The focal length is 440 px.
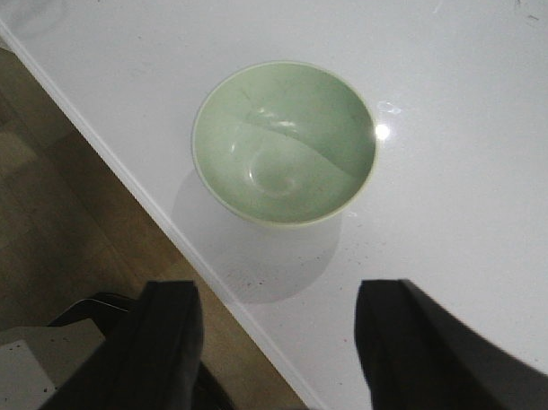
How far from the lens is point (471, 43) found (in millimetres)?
425

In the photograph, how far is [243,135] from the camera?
356mm

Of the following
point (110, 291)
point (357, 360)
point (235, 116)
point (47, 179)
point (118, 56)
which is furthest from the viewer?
point (47, 179)

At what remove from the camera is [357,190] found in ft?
0.985

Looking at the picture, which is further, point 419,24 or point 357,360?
point 419,24

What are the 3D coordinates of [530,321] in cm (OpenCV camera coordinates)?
(19.0, 8.6, 33.6)

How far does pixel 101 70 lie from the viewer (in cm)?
40.3

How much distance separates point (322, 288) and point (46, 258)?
969 millimetres

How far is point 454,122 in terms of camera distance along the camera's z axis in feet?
1.292

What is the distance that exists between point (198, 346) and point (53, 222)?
1159 millimetres

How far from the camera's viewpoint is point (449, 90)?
40.6 cm

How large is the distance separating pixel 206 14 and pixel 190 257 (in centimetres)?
24.0

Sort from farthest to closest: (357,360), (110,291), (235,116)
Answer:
(110,291) → (235,116) → (357,360)

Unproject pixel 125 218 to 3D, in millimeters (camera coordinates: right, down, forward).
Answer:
(-383, 35, 1138)

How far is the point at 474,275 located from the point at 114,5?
40.6 cm

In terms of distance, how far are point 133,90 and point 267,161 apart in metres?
0.143

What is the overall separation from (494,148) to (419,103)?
0.074 meters

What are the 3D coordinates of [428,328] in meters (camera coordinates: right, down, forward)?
(0.031, 0.025, 0.092)

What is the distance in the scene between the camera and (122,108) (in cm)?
39.1

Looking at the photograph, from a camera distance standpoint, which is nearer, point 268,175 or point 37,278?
point 268,175

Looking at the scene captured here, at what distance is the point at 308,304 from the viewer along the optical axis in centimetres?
33.6

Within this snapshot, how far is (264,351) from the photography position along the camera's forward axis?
32.6cm

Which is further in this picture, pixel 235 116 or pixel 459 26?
pixel 459 26
